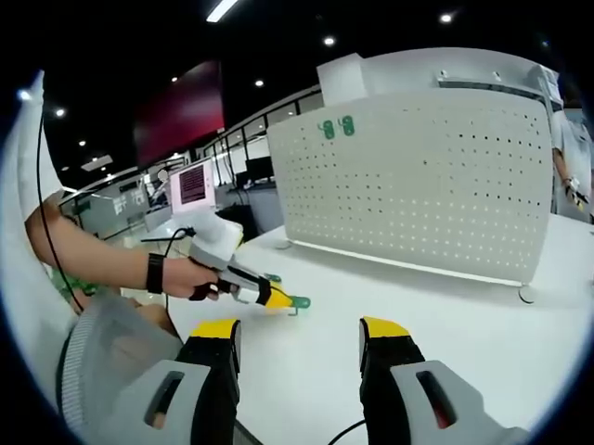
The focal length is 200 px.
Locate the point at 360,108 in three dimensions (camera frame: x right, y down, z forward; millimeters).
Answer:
(124, -247, 333)

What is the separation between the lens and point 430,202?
1.031 ft

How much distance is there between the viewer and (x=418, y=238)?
14.01 inches

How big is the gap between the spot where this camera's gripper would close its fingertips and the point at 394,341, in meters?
0.065

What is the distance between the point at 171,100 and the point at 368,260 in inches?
38.16

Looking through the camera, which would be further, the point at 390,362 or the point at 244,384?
the point at 244,384

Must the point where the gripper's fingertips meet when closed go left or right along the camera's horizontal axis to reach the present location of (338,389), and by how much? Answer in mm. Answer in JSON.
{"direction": "right", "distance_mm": 36}

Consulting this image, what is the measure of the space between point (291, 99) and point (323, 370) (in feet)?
15.010

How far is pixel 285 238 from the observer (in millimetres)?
675

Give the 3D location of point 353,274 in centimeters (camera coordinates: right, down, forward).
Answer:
(11.7, 10.0, 41.5)

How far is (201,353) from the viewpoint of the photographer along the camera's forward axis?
64 millimetres

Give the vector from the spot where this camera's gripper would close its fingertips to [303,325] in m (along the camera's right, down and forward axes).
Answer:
(-0.006, 0.105, 0.171)

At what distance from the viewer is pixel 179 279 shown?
239 mm

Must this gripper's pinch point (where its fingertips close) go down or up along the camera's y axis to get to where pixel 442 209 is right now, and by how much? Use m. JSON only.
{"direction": "up", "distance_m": 0.094}

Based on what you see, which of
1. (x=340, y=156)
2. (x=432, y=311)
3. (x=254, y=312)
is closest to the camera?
(x=432, y=311)

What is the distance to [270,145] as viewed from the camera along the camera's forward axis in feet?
1.781

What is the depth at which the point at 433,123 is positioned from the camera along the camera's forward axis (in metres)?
0.251

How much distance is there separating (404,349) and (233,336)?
0.080 metres

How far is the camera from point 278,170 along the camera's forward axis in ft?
1.839

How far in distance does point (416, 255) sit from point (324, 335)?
0.259m

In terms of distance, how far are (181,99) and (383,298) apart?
0.957 meters

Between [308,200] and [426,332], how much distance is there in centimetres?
41.9

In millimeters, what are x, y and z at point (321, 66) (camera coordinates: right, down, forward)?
(331, -2504, 2222)

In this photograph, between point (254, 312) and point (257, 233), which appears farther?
point (257, 233)

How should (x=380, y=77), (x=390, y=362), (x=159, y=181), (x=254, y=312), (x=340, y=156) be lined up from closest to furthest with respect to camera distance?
(x=390, y=362), (x=254, y=312), (x=340, y=156), (x=380, y=77), (x=159, y=181)

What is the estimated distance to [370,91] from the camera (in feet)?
6.886

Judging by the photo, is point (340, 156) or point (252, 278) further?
point (340, 156)
